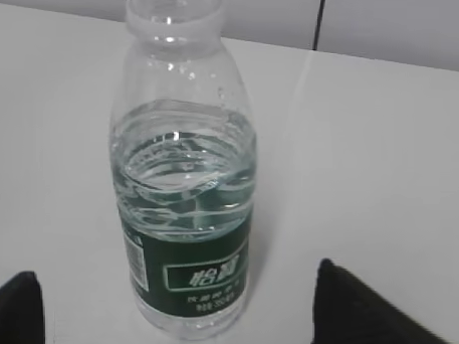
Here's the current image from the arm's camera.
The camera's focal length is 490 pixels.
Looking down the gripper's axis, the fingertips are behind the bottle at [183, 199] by 7 cm.
